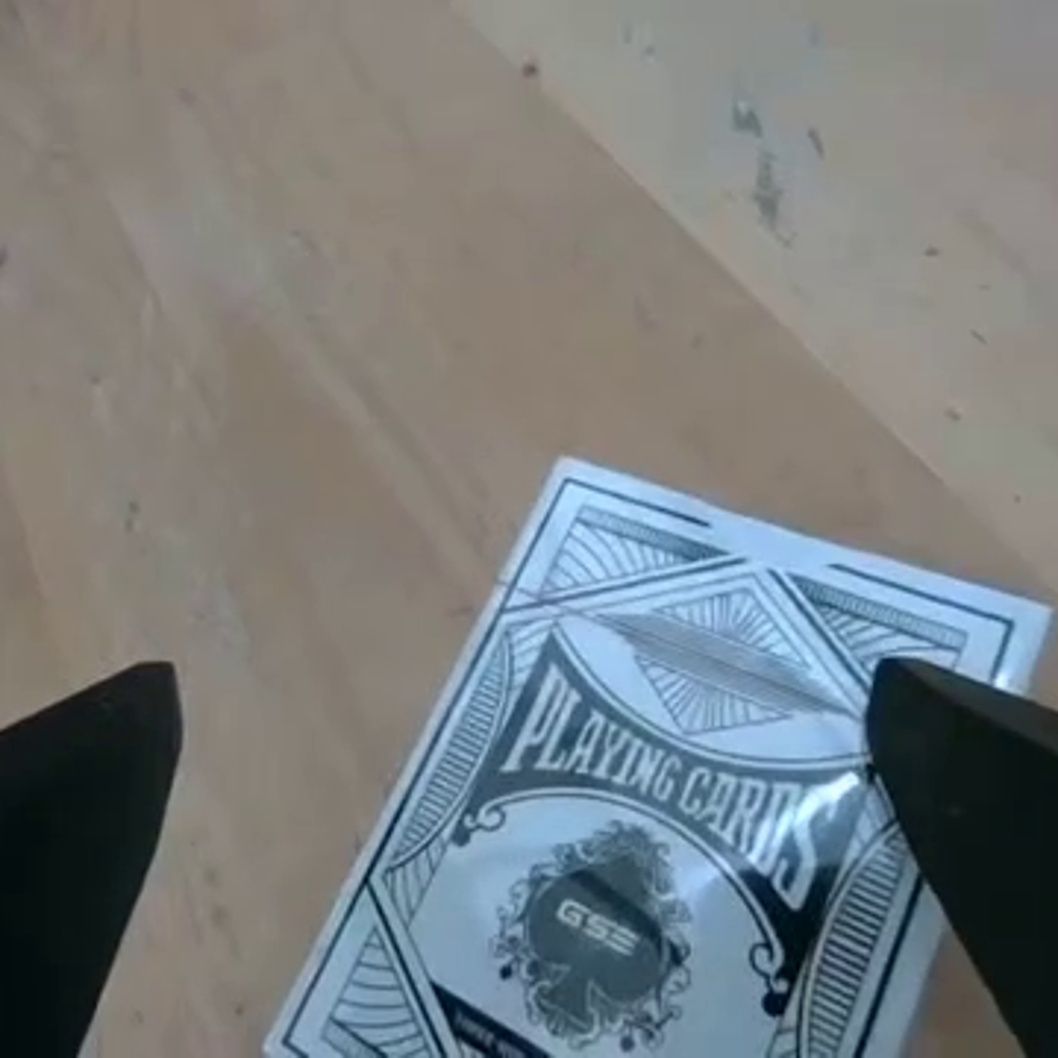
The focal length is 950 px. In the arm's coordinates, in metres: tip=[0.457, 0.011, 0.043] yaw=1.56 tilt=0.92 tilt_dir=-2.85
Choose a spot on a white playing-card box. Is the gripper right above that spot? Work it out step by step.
White playing-card box: pixel (665, 794)
Spot straight below the gripper: (587, 762)
Error right in the picture ≈ 0.010 m
Error up in the picture ≈ -0.005 m
Picture right, in the arm's axes = (cos(yaw), sin(yaw)) = (cos(1.56), sin(1.56)) = (0.011, 1.000)
Picture up, in the arm's axes = (-sin(yaw), cos(yaw)) = (-1.000, 0.011)
Move = error right × picture right + error up × picture up = 0.010 × (0.011, 1.000) + (-0.005) × (-1.000, 0.011) = (0.005, 0.010) m
New position = tip + move = (0.457, 0.011) + (0.005, 0.010) = (0.462, 0.021) m
Distance to move = √(0.005² + 0.010²) = 0.011 m
Lined up (within 0.02 m)? 0.011 < 0.02, so yes
